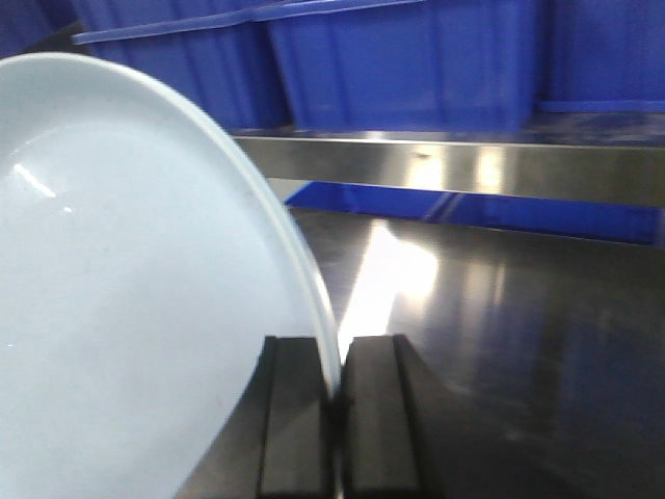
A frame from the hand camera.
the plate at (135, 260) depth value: 0.150 meters
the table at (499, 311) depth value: 0.496 meters
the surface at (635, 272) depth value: 0.521 meters
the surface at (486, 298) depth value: 0.513 meters
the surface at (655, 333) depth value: 0.441 meters
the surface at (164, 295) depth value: 0.147 meters
